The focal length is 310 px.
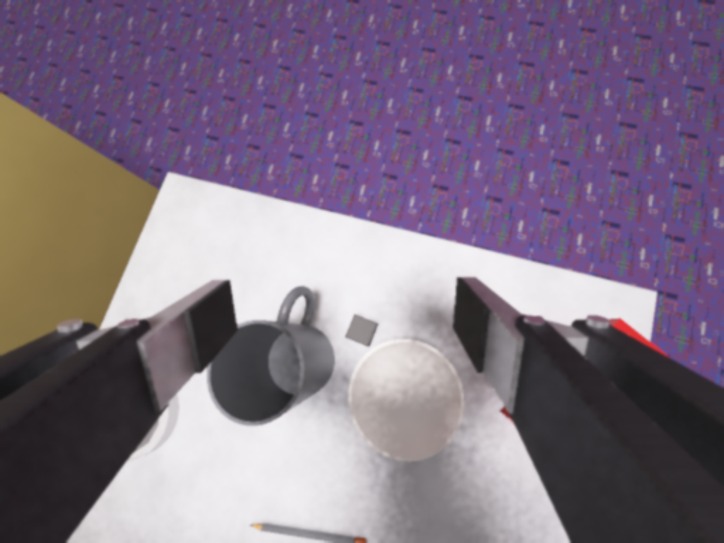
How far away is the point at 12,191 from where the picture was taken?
0.38 meters

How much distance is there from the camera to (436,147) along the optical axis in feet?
3.94

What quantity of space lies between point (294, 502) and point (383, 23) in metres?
1.68

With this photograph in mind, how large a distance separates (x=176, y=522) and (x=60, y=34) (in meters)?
2.32

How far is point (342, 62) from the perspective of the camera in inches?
52.45

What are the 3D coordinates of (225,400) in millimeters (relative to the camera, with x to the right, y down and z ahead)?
(-105, 99, 240)

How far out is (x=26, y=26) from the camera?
1.60 meters

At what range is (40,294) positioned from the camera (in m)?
0.43

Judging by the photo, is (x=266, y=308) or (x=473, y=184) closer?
(x=266, y=308)

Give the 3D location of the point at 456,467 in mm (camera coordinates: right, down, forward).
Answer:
(91, 190, 303)

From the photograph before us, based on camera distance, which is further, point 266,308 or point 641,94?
point 641,94

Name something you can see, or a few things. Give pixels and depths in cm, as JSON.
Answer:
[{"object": "bowl", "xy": [406, 400], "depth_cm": 31.7}, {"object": "pencil", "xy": [307, 533], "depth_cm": 30.0}, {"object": "block", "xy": [361, 330], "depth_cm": 31.4}, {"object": "mug", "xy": [270, 365], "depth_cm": 34.0}]

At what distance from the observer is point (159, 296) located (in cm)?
37.6

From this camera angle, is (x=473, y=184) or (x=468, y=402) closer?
(x=468, y=402)

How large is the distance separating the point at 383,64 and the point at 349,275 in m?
1.30

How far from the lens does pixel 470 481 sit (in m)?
0.30

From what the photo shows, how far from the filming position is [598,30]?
1.22 m

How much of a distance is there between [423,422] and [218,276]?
0.921 feet
